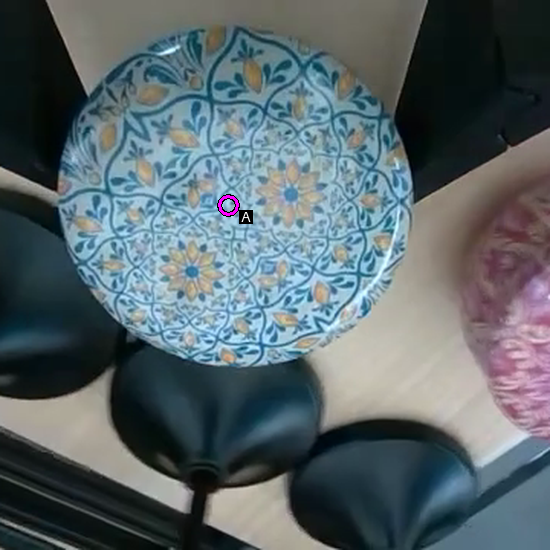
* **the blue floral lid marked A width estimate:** 6.2 cm
